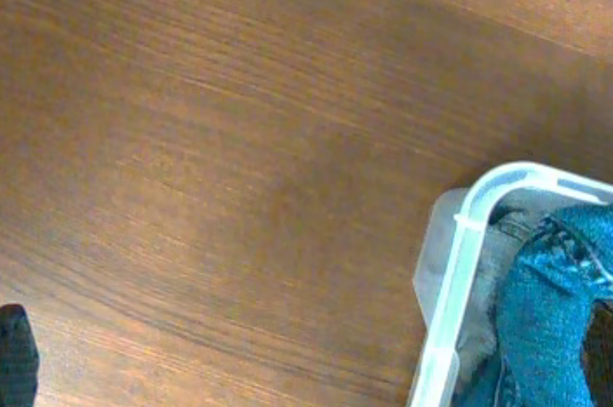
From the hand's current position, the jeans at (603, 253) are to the right.
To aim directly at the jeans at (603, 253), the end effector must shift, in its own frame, down.
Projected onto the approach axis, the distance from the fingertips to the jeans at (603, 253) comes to 12.5 cm.
